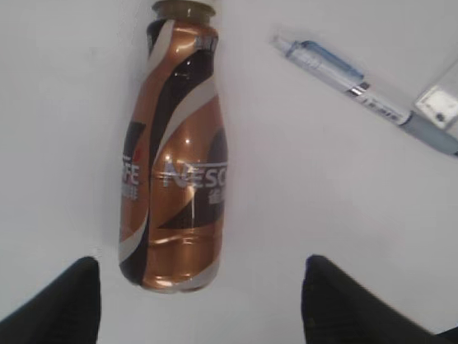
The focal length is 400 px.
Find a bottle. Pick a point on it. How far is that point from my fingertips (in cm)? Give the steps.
Where the fingertips would meet: pixel (202, 285), depth ≈ 12.0 cm
Bottle: pixel (175, 150), depth ≈ 19.7 cm
Ahead = object depth - fingertip depth = 19.7 - 12.0 = 7.7 cm
Right of the fingertips ≈ -1.2 cm
Down from the fingertips ≈ -4.5 cm
Total distance = √(ahead² + right² + down²) = √(7.7² + (-1.2)² + (-4.5)²) = 9.0 cm
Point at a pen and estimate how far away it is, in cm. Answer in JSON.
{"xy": [306, 55], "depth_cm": 23.8}
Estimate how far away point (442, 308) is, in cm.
29.0
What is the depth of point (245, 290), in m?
0.28
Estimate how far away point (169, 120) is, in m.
0.20
